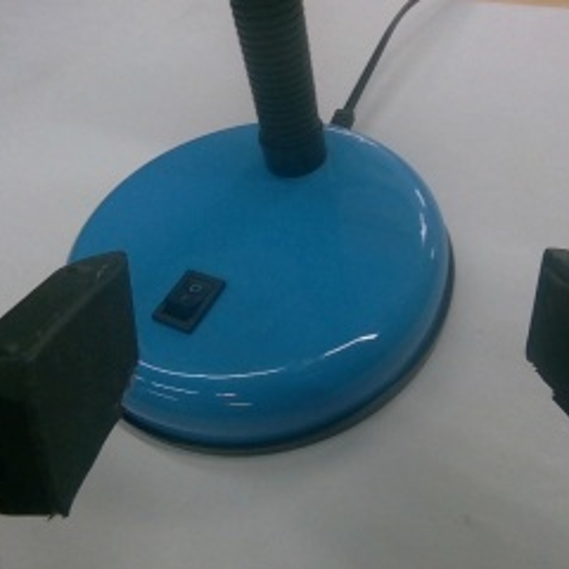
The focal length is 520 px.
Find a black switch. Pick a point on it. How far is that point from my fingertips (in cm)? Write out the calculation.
Where the fingertips would meet: pixel (336, 314), depth ≈ 11.2 cm
Black switch: pixel (190, 299), depth ≈ 16.2 cm
Ahead = object depth - fingertip depth = 16.2 - 11.2 = 5.0 cm
Right of the fingertips ≈ -4.2 cm
Down from the fingertips ≈ -0.2 cm
Total distance = √(ahead² + right² + down²) = √(5.0² + (-4.2)² + (-0.2)²) = 6.5 cm
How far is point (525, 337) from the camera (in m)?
0.166
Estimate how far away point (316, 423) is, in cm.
15.0
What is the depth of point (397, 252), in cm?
16.6
